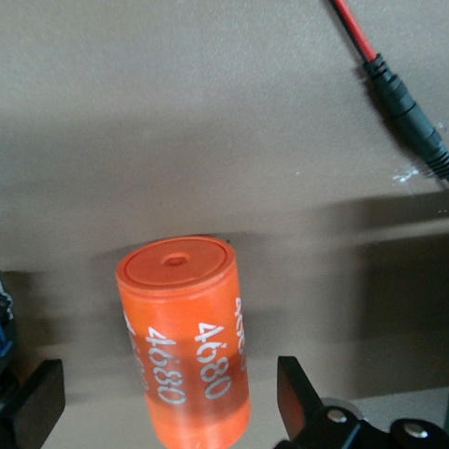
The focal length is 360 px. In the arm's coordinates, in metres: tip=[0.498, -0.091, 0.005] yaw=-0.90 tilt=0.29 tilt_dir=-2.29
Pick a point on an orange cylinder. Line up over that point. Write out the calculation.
Orange cylinder: at (177, 282)
Going straight down, the gripper lands at: (172, 365)
Gap right in the image ≈ 0.004 m
Gap up in the image ≈ 0.055 m
Image right, in the arm's axes = (cos(yaw), sin(yaw)) = (cos(-0.90), sin(-0.90)) = (0.622, -0.783)
Image up, in the arm's axes = (-sin(yaw), cos(yaw)) = (0.783, 0.622)
Move = gap right × image right + gap up × image up = 0.004 × (0.622, -0.783) + 0.055 × (0.783, 0.622) = (0.046, 0.031) m
Goal = tip + move = (0.498, -0.091) + (0.046, 0.031) = (0.544, -0.060) m
Distance to move = √(0.046² + 0.031²) = 0.055 m
Lined up already (within 0.02 m)? 0.055 ≥ 0.02, so no
